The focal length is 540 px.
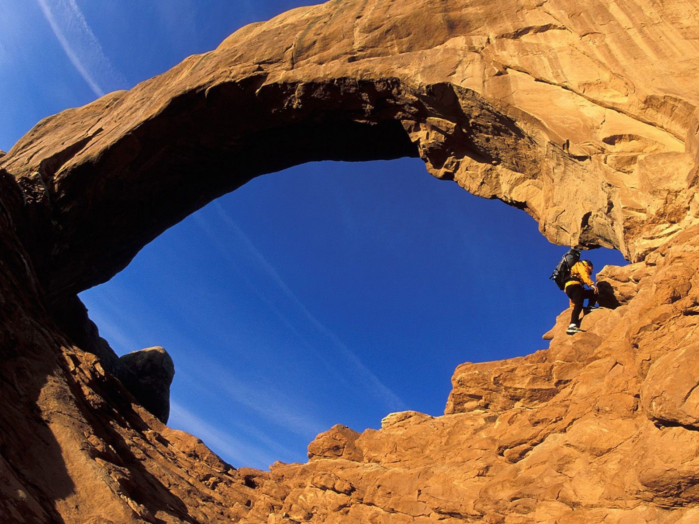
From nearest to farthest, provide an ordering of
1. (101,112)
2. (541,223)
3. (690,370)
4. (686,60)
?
1. (690,370)
2. (686,60)
3. (541,223)
4. (101,112)

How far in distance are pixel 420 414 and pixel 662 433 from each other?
25.3 feet

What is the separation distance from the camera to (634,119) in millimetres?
12678

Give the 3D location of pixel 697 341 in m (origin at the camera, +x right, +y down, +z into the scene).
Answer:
(5.08, 1.16, 7.74)

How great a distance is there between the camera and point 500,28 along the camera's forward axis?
16015 millimetres

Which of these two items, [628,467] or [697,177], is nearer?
[628,467]

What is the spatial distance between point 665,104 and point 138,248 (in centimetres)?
2154

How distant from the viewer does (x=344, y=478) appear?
1353cm

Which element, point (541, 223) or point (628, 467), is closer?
point (628, 467)

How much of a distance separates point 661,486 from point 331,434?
9566 mm

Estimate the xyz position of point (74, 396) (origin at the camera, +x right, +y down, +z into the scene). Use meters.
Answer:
(-7.22, 3.54, 14.54)

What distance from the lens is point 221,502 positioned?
1558 centimetres

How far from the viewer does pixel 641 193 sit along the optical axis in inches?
462

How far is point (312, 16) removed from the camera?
1972cm

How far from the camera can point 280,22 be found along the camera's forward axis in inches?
812

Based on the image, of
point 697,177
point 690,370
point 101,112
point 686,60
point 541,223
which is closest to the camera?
point 690,370

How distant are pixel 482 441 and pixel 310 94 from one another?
494 inches

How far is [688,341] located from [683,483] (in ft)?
6.73

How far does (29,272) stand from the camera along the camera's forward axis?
18358mm

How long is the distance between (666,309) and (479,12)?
1163 cm

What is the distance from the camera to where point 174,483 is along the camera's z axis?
14961 mm

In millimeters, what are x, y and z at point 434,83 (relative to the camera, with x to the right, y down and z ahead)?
(2452, -5154, 15568)
